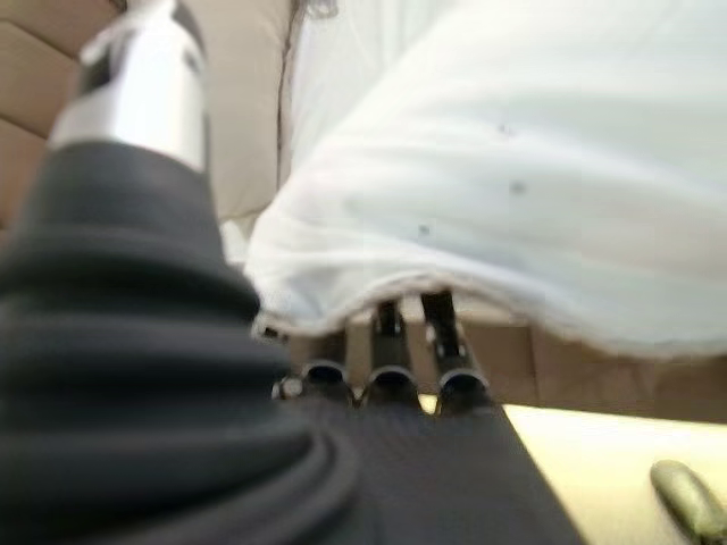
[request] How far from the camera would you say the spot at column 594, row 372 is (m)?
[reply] Around 0.470 meters.
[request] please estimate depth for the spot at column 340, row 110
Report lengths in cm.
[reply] Around 63.3 centimeters.
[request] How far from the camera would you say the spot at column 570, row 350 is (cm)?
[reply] Around 48.8 centimeters.
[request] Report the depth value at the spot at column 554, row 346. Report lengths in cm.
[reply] Around 49.7 centimeters.
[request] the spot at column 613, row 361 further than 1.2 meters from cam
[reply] Nope.
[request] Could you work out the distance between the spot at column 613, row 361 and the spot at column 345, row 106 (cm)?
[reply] Around 54.5 centimeters.
